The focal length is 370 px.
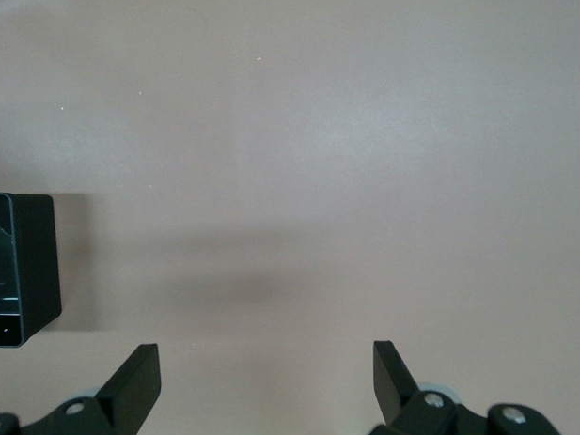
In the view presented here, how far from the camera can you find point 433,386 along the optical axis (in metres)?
0.624

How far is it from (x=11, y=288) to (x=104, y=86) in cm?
38.3

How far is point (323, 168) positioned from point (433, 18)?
11.36 inches

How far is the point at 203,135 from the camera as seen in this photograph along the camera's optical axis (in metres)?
0.608

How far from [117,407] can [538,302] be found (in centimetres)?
68.2

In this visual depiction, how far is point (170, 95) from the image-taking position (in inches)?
23.77

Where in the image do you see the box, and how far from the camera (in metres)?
[25, 271], 0.563 metres

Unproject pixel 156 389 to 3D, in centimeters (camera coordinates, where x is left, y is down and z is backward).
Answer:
(5.6, 7.2, -15.1)

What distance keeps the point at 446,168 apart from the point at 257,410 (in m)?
0.537

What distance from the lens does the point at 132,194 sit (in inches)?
24.73

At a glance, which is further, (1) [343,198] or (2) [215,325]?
(2) [215,325]

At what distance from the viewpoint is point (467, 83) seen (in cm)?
56.9

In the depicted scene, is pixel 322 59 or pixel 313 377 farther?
pixel 313 377

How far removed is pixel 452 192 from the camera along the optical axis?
591mm

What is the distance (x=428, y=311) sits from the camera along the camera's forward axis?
0.616 metres

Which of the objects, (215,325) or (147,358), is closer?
(147,358)

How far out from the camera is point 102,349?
0.666m

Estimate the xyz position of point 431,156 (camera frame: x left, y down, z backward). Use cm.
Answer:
(-22.8, -9.9, -58.7)
